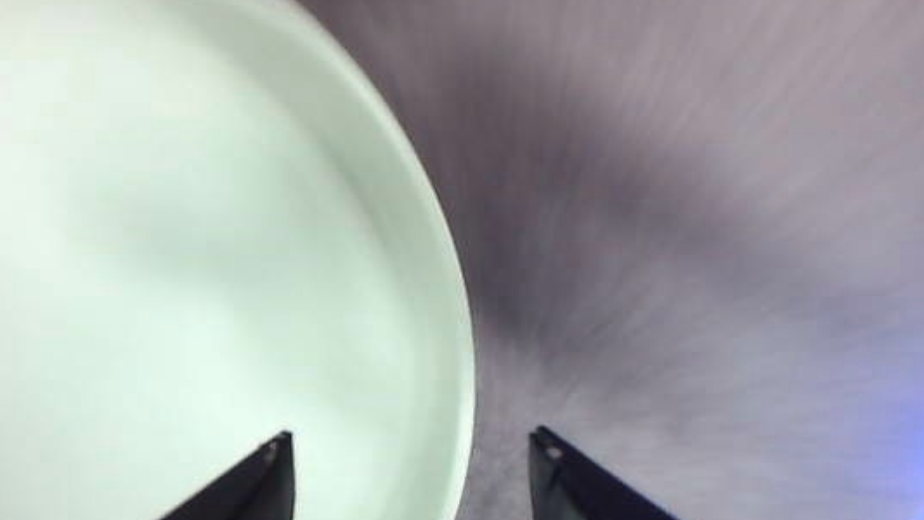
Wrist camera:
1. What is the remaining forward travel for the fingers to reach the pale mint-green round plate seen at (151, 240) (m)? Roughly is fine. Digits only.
0.08
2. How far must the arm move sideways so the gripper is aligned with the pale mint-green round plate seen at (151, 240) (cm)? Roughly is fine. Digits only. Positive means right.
-7
